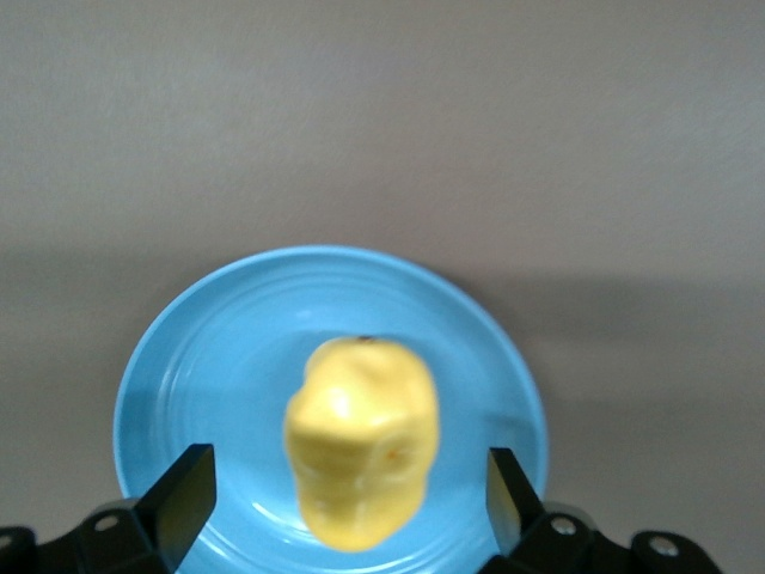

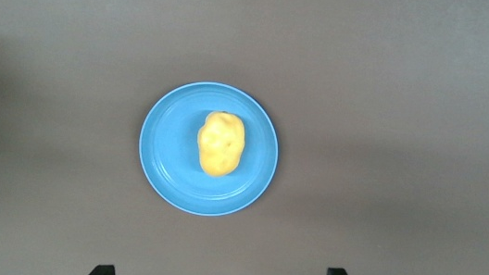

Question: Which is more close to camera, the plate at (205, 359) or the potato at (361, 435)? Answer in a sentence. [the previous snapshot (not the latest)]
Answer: I'd say the potato.

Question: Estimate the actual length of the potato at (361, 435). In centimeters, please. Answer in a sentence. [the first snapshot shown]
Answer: I'd put the potato at (361, 435) at 8.8 cm.

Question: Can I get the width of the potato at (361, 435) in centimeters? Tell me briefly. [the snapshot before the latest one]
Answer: Somewhere near 6.2 cm.

